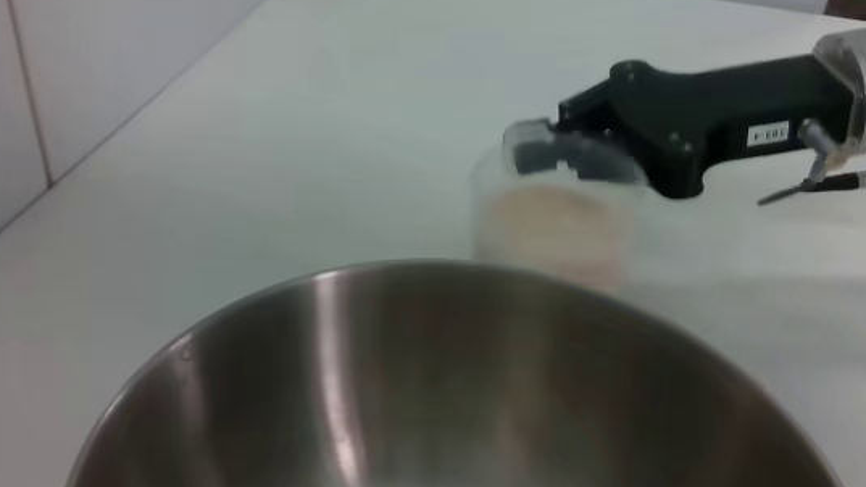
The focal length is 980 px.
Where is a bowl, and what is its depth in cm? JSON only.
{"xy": [462, 486], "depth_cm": 38.7}
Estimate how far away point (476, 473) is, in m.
0.389
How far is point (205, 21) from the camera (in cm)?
68.3
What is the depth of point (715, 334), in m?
0.464
